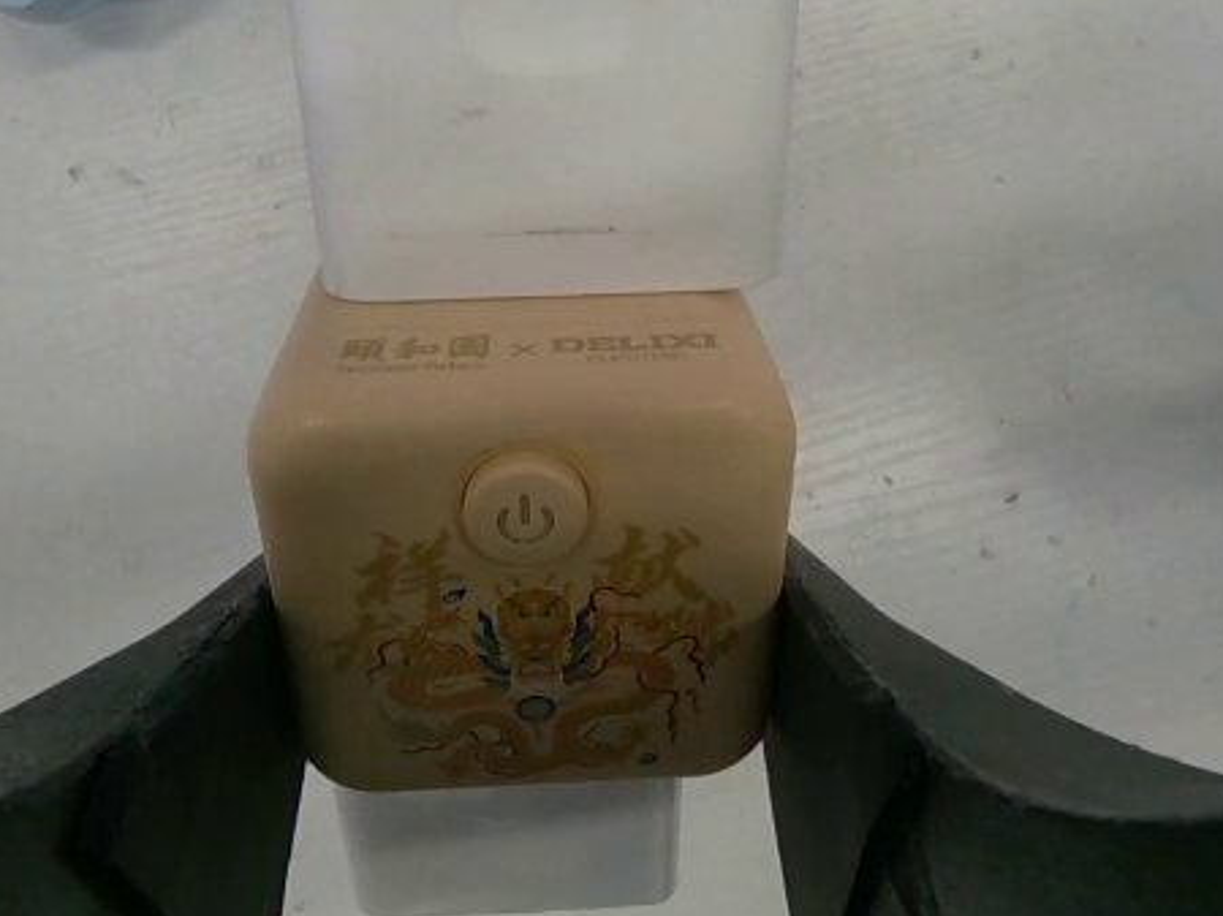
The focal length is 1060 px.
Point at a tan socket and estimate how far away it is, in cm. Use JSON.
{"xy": [523, 498], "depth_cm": 10.4}
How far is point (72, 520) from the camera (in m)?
0.25
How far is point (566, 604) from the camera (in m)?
0.11
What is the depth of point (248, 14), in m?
0.24
